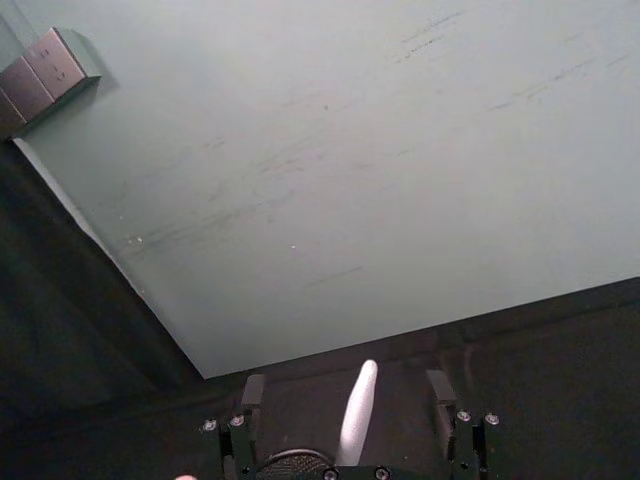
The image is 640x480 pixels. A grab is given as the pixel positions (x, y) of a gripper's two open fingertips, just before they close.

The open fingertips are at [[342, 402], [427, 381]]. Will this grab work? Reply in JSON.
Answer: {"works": true}

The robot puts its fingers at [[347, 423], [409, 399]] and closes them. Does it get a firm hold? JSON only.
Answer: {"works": true}

